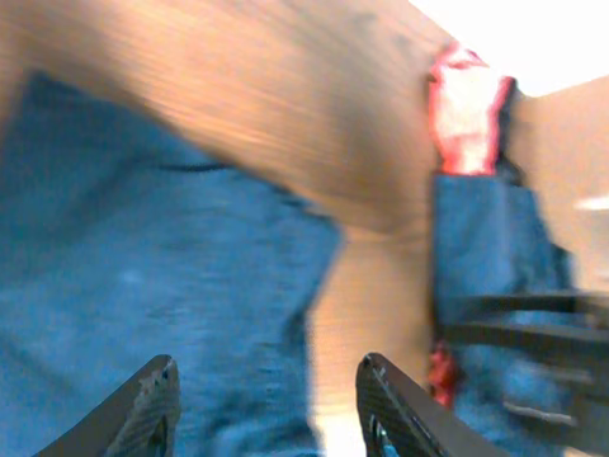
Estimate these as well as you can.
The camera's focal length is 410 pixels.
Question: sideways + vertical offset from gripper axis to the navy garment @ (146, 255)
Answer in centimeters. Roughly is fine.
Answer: Move 9cm left and 7cm down.

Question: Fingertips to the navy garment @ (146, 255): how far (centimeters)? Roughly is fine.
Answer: 21cm from the fingertips.

